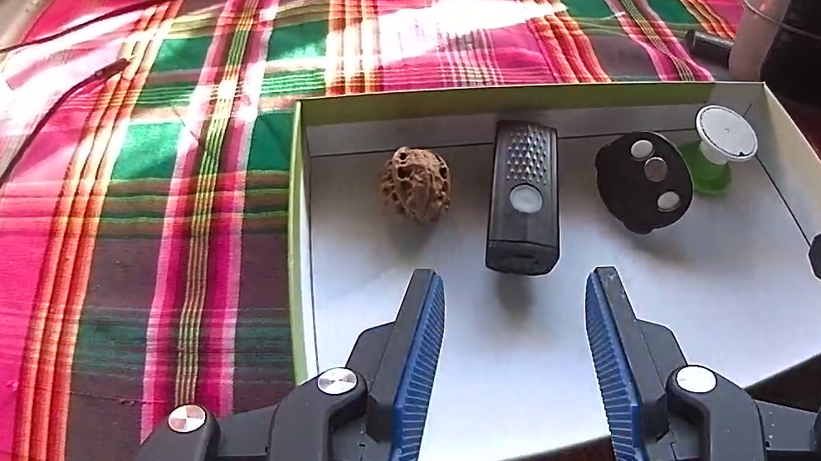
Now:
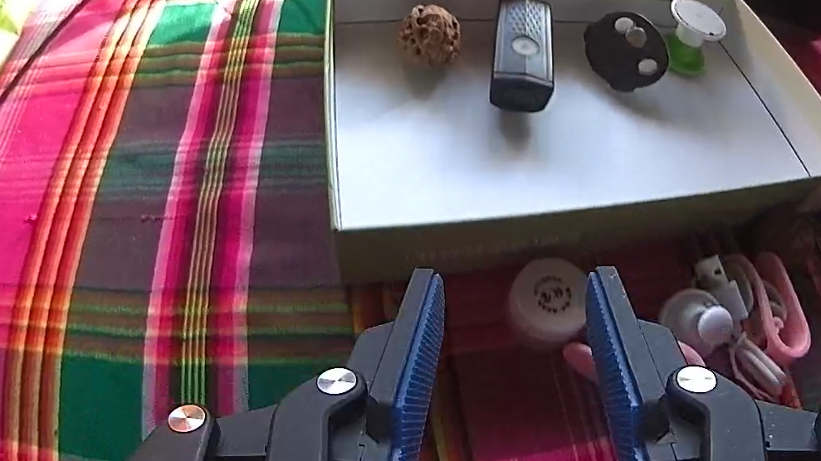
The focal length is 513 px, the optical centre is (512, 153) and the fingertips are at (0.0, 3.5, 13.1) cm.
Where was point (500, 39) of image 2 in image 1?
[498, 186]
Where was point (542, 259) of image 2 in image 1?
out of view
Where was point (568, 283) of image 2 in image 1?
out of view
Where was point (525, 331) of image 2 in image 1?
out of view
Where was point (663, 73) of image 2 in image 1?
[686, 207]
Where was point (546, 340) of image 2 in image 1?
out of view
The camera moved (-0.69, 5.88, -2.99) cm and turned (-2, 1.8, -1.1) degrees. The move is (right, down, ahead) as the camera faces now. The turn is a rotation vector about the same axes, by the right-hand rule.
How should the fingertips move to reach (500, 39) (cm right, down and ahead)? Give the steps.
In image 1: (498, 186)
Lens distortion: small
Without the rotation = (498, 186) rotated by (2, -1.8, 1.1) degrees = (481, 168)
Parallax in y = 168 − 39 = 129 px
Pixels from centre = 168 − 153 = 15 px
Depth = (focal length × move down − pixels from centre × move ahead) ÷ parallax = (513 × 5.88 − 15 × (-2.99)) ÷ 129 = (3016.44 − (-44.85)) ÷ 129 = 3061.29 ÷ 129 = 23.7 cm
Right of the camera = (x − centre x) × depth ÷ focal length = (500 − 512) × 23.7 ÷ 513 = -0.6 cm
Down from the camera = (y − centre y) × depth ÷ focal length = (39 − 153) × 23.7 ÷ 513 = -5.3 cm
From the fingertips = (right, down, depth) − fingertips = (-0.6, -5.3, 23.7) − (0.0, 3.5, 13.1) = (-0.6, -8.8, 10.6) cm
Between the fingers? no
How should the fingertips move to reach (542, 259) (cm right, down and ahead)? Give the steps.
In image 1: out of view, so can't triangulate
Depth by eye ≈ 16.6 cm
Right of the camera = (x − centre x) × depth ÷ focal length = (542 − 512) × 16.6 ÷ 513 = 1.0 cm
Down from the camera = (y − centre y) × depth ÷ focal length = (259 − 153) × 16.6 ÷ 513 = 3.4 cm
From the fingertips = (right, down, depth) − fingertips = (1.0, 3.4, 16.6) − (0.0, 3.5, 13.1) = (1.0, -0.1, 3.5) cm
Between the fingers? no
